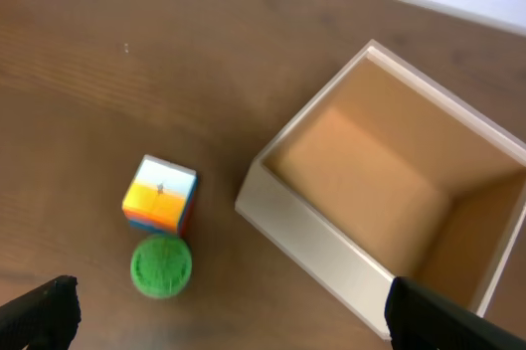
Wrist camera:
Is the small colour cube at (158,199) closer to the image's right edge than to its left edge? No.
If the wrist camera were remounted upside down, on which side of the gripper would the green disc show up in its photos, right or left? Right.
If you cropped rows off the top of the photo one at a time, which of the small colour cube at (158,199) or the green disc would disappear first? The small colour cube.
